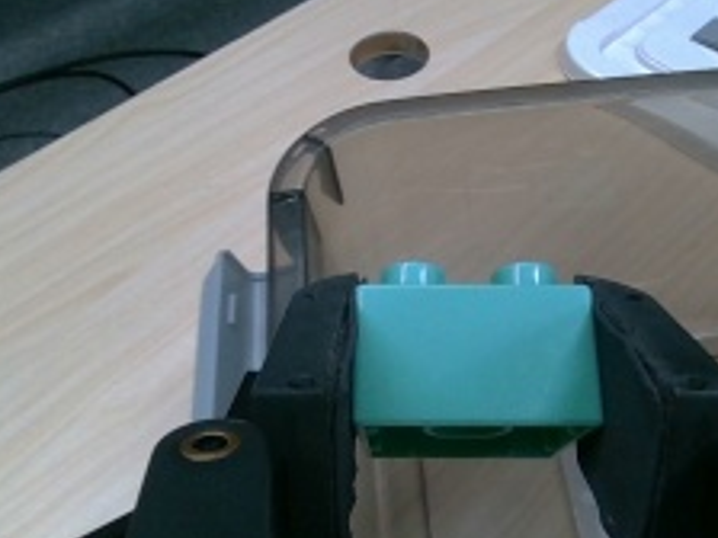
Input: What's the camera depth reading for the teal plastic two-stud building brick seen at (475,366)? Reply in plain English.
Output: The distance between the lens and the teal plastic two-stud building brick seen at (475,366) is 95 millimetres.
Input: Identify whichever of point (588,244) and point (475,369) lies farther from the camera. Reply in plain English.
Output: Of point (588,244) and point (475,369), the one with the larger depth is point (588,244).
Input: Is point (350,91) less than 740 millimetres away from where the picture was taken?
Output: yes
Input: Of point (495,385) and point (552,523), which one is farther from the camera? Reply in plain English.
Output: When point (552,523) and point (495,385) are compared by camera distance, the farther is point (552,523).
